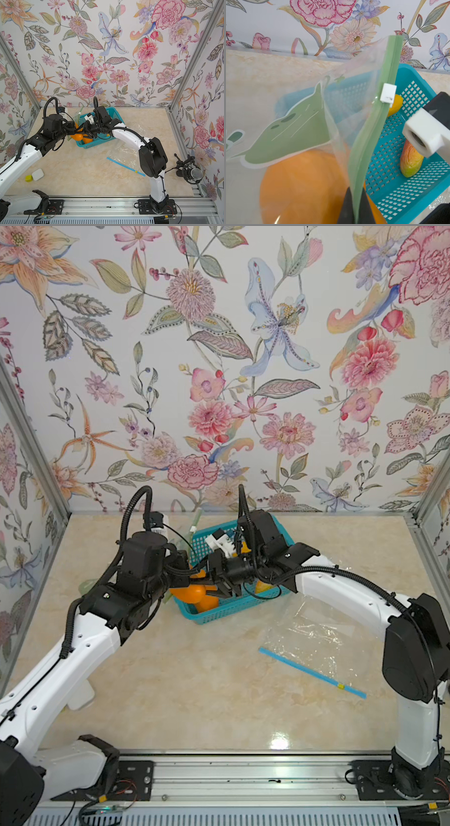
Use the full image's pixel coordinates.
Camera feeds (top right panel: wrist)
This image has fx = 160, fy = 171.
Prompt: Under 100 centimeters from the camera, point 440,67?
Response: yes

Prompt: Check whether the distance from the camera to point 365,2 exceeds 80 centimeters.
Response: no

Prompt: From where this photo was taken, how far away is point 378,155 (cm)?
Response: 37.6

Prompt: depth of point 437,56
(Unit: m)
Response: 0.560

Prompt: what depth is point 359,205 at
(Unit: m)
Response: 0.078

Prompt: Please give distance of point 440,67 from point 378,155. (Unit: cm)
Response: 48.1

